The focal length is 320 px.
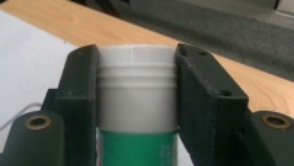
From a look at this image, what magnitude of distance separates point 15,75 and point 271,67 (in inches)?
45.38

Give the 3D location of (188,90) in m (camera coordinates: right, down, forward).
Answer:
(0.011, 0.002, 0.092)

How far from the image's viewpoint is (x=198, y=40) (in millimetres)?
1438

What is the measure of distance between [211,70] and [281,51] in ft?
4.58

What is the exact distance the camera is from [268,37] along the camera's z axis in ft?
4.73

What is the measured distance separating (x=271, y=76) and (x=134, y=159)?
31.5 centimetres

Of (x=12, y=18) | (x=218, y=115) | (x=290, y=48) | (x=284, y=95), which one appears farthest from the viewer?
(x=290, y=48)

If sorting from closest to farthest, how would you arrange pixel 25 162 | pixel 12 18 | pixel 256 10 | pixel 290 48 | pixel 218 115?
pixel 25 162
pixel 218 115
pixel 12 18
pixel 290 48
pixel 256 10

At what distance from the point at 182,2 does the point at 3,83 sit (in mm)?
1430

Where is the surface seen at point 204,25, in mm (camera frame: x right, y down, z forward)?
(266, -273, 1512)

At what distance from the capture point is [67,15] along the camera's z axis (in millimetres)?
472

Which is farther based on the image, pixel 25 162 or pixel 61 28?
pixel 61 28

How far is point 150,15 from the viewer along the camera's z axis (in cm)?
158.1

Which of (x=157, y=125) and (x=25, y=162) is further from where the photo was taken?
(x=157, y=125)

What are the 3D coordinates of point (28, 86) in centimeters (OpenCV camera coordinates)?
(-13.1, 0.4, 33.8)

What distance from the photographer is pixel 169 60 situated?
98 mm

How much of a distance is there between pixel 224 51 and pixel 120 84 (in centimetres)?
133.3

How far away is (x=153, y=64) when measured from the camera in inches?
3.76

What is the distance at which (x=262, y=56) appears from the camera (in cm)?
135.6

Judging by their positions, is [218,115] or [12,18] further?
[12,18]

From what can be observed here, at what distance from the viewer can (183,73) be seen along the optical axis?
0.310 ft

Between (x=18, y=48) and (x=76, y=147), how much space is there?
0.35 metres

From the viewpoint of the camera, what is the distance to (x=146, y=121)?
9.2 cm
